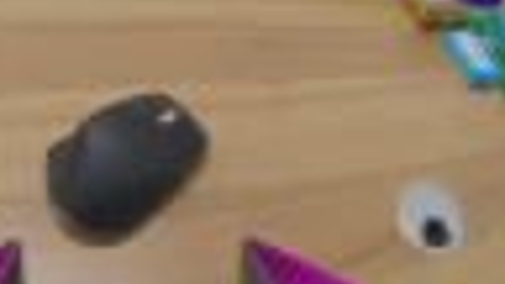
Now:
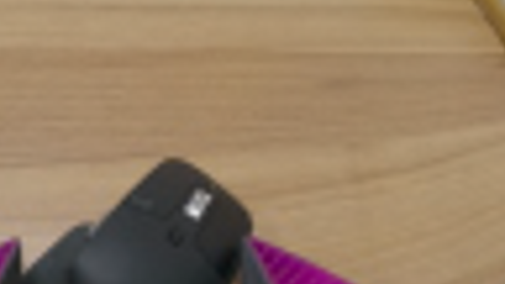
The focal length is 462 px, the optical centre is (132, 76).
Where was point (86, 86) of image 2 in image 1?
[83, 43]
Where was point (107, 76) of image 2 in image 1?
[97, 37]
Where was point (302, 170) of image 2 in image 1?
[233, 95]
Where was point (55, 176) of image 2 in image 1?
[62, 95]
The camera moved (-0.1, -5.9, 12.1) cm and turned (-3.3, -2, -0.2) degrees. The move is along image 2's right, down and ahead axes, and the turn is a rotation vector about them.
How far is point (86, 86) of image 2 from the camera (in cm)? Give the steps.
In image 1: (83, 43)
Lens distortion: small
Without the rotation = (83, 43) rotated by (3.3, 2, 0.2) degrees = (99, 16)
Parallax in y = 16 − 86 = -70 px
Pixels from centre = 16 − 76 = -60 px
Depth = (focal length × move down − pixels from centre × move ahead) / parallax = (462 × (-5.9) − (-60) × 12.1) / (-70) = (-2725.8 − (-726)) / (-70) = -1999.8 / (-70) = 28.6 cm
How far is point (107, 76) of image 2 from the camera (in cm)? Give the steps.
In image 1: (97, 37)
Lens distortion: small
Without the rotation = (97, 37) rotated by (3.3, 2, 0.2) degrees = (113, 10)
Parallax in y = 10 − 76 = -66 px
Pixels from centre = 10 − 76 = -66 px
Depth = (focal length × move down − pixels from centre × move ahead) / parallax = (462 × (-5.9) − (-66) × 12.1) / (-66) = (-2725.8 − (-798.6)) / (-66) = -1927.2 / (-66) = 29.2 cm
